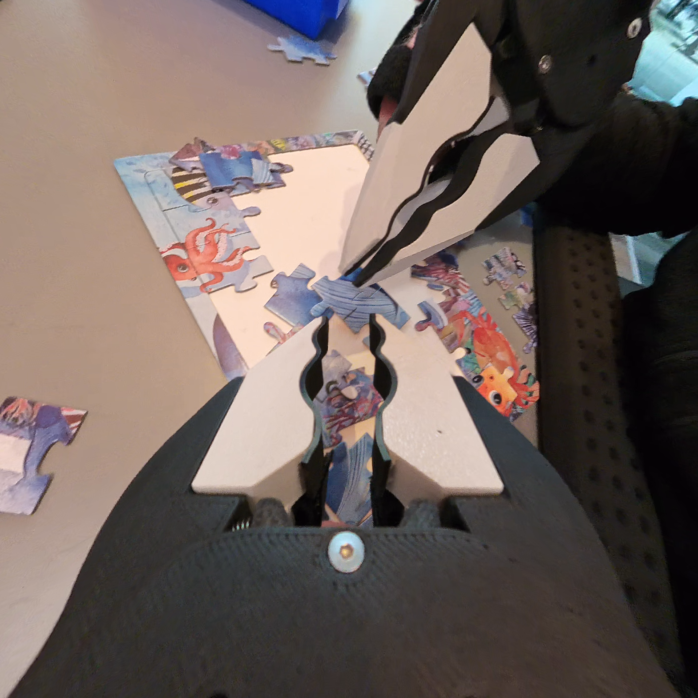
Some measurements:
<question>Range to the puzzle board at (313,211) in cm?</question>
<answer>~24.1 cm</answer>
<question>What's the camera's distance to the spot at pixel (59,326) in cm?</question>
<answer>~16.0 cm</answer>
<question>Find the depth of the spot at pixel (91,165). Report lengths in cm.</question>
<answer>~19.6 cm</answer>
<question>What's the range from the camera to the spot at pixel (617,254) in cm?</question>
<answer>~169.5 cm</answer>
